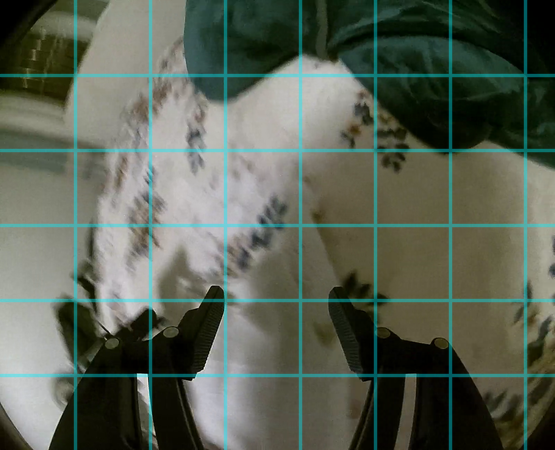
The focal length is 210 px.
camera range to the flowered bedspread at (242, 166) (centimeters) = 21
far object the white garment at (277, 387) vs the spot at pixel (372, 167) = white garment at (277, 387)
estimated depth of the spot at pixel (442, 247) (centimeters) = 11
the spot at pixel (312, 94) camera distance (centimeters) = 16
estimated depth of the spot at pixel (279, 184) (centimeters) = 18
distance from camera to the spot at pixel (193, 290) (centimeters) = 24
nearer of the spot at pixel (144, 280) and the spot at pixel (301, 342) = spot at pixel (301, 342)
